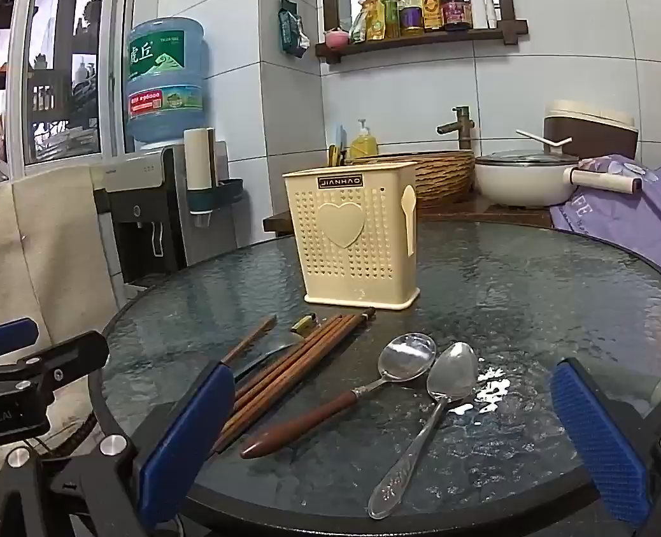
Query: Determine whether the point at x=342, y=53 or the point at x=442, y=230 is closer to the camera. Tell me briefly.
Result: The point at x=442, y=230, it seems.
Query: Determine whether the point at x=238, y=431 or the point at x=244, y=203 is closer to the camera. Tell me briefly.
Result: The point at x=238, y=431, it seems.
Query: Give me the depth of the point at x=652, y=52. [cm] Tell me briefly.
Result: Around 85.2 cm.
